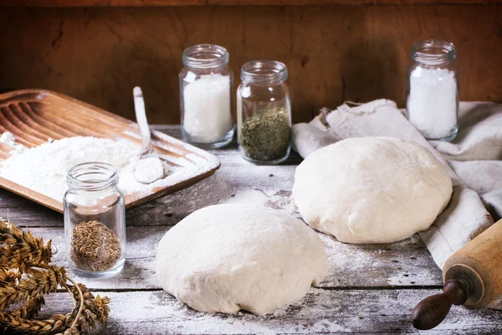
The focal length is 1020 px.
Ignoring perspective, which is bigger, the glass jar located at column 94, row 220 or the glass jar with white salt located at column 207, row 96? The glass jar with white salt.
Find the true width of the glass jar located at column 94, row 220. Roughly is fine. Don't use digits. Six centimetres.
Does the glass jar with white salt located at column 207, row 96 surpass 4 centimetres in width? Yes.
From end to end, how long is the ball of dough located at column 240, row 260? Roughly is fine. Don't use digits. Seventeen centimetres.
